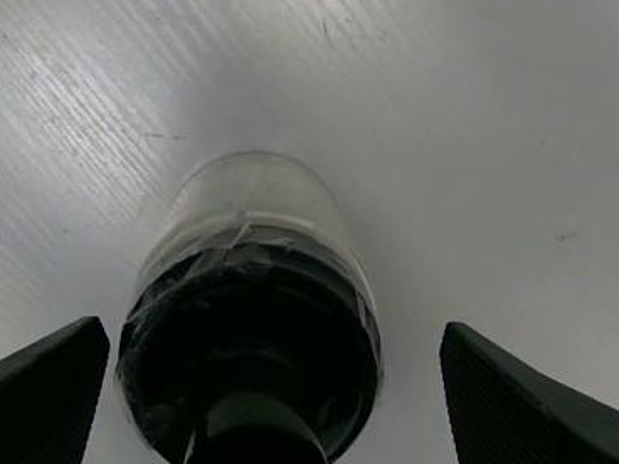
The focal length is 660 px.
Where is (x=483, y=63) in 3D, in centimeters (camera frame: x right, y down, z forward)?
(5.9, -5.7, 22.7)

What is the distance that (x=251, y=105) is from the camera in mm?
226

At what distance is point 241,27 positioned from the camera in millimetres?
219

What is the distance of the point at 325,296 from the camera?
131mm

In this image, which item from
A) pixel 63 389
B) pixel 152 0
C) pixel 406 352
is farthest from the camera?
pixel 406 352

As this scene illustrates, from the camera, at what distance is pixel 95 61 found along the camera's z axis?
0.22m

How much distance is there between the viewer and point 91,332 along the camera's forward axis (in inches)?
5.44

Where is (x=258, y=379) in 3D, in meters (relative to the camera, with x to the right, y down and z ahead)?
(-0.009, 0.027, 0.118)

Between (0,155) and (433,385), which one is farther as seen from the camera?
(433,385)

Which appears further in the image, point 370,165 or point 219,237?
point 370,165

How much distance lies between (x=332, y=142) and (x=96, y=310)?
0.11 metres

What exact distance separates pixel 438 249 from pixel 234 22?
108 mm

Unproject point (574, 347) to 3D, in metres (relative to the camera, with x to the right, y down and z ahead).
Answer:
(0.105, 0.046, 0.260)

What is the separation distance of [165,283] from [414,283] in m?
0.14

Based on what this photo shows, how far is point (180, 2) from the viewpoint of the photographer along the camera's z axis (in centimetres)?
21.5

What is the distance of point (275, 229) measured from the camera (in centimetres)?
14.5

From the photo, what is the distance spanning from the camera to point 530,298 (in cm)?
25.3

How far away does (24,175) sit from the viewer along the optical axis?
228mm

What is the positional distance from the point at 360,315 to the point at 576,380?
0.17 m

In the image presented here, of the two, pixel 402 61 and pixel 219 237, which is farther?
pixel 402 61

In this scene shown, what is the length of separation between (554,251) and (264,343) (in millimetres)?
161

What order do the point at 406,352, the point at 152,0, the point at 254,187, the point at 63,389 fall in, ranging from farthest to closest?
1. the point at 406,352
2. the point at 152,0
3. the point at 254,187
4. the point at 63,389

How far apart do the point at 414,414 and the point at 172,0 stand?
17.9 cm
